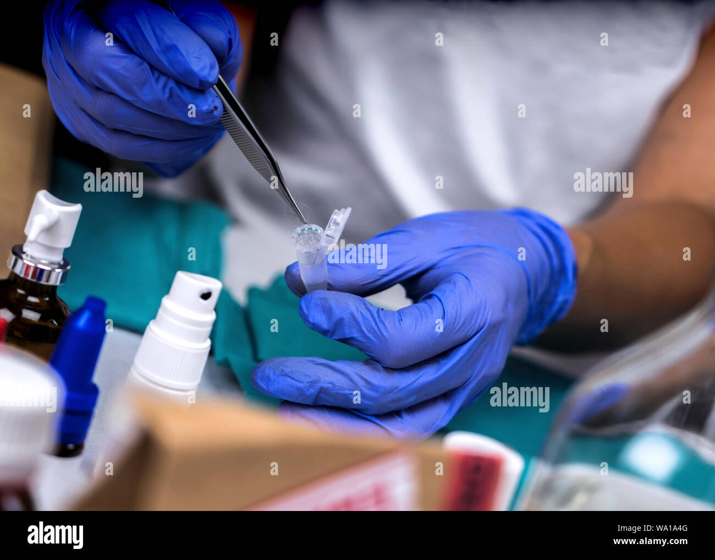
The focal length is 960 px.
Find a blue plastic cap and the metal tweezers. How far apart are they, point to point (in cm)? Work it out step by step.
Blue plastic cap: pixel (79, 367), depth ≈ 24.6 cm
Metal tweezers: pixel (252, 143), depth ≈ 37.5 cm
Difference in the image plane ≈ 8.2 cm
Depth difference = 37.5 - 24.6 = 12.9 cm
Straight-line distance = sqrt(difference in the image plane^2 + depth difference^2) = sqrt(8.2^2 + 12.9^2) = 15.3 cm
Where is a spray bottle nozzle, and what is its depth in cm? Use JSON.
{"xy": [50, 228], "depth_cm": 27.1}
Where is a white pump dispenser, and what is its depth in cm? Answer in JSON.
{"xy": [177, 338], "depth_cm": 27.6}
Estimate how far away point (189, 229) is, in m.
0.457
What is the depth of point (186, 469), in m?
0.186
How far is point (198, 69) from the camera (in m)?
0.374
